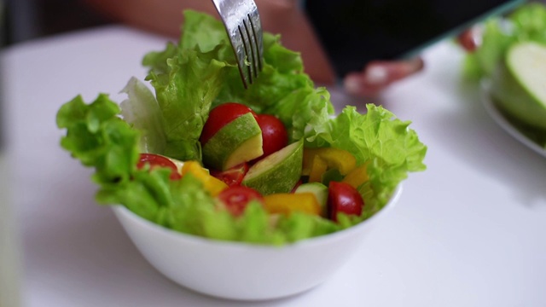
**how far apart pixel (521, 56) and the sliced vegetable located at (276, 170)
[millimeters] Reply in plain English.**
The actual distance between pixel (521, 56) and the sliced vegetable located at (276, 170) is close to 298 millimetres.

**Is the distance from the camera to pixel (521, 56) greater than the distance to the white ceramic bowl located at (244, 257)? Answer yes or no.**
yes

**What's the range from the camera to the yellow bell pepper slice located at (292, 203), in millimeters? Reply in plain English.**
The yellow bell pepper slice located at (292, 203) has a depth from the camera of 518 millimetres.

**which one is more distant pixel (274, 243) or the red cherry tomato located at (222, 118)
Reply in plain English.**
Comparing the red cherry tomato located at (222, 118) and pixel (274, 243), the more distant object is the red cherry tomato located at (222, 118).

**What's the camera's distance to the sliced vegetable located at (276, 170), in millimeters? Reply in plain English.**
The sliced vegetable located at (276, 170) appears at a camera distance of 557 millimetres.

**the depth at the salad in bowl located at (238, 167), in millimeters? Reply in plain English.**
Relative to the camera, the salad in bowl located at (238, 167) sits at a depth of 580 millimetres.

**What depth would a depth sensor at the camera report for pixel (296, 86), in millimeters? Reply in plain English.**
Looking through the camera, pixel (296, 86) is about 627 millimetres away.

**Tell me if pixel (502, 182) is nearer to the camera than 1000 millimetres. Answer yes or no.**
yes

